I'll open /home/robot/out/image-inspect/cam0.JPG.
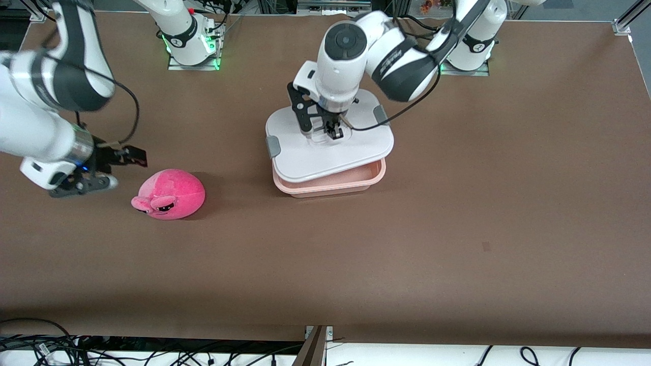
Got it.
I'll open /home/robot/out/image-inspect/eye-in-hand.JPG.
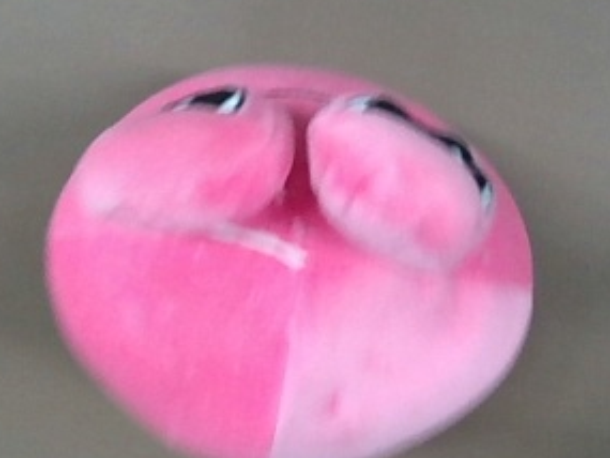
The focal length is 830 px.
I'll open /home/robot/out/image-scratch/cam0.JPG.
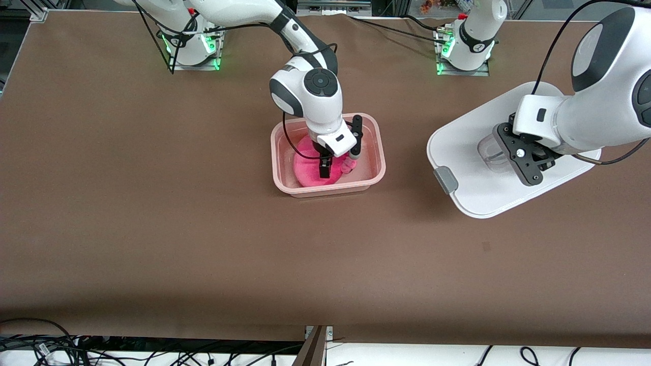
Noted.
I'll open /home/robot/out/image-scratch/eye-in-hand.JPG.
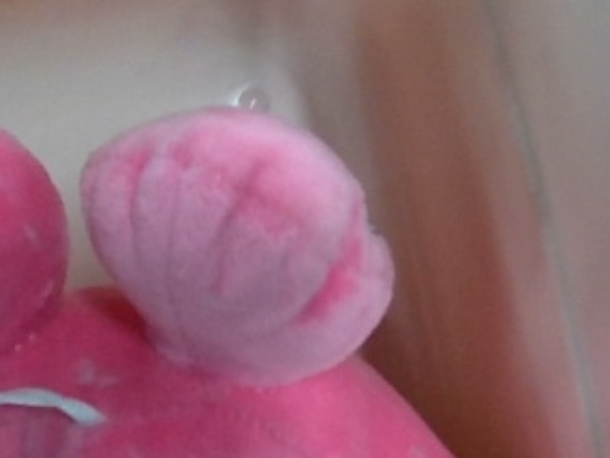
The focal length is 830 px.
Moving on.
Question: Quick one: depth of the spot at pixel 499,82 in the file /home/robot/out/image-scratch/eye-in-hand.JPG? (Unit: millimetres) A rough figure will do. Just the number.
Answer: 177

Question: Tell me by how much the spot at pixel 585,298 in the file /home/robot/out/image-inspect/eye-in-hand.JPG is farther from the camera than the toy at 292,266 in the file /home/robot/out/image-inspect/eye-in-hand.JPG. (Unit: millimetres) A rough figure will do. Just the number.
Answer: 144

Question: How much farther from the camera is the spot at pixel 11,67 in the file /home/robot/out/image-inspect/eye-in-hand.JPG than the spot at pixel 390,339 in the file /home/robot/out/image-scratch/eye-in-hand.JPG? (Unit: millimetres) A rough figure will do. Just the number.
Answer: 122

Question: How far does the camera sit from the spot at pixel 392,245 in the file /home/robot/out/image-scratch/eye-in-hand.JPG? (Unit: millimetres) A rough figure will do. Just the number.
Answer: 263

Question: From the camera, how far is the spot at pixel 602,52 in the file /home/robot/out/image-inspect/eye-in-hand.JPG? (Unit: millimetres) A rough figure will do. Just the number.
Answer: 366

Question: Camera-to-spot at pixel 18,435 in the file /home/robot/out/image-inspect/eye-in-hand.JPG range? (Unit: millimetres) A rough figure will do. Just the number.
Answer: 422

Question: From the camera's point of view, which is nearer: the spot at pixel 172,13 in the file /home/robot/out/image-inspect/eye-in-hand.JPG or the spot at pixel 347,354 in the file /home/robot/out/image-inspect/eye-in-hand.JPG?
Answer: spot at pixel 347,354 in the file /home/robot/out/image-inspect/eye-in-hand.JPG

